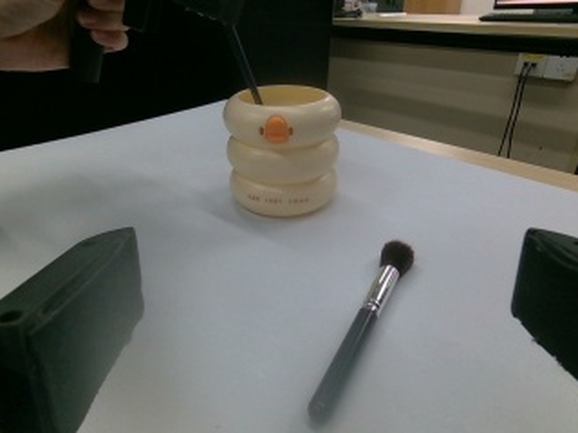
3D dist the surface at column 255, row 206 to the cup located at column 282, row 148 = 6.0 cm
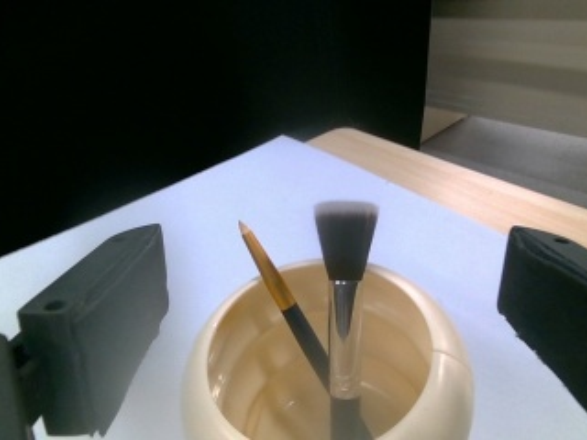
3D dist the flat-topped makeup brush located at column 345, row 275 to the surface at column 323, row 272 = 2.3 cm
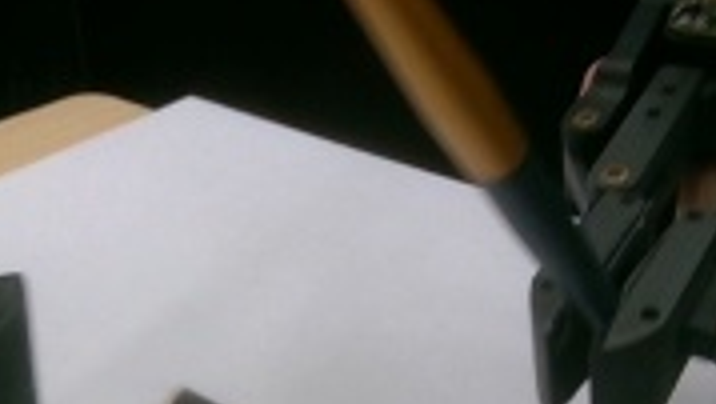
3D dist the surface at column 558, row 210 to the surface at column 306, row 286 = 32.3 cm
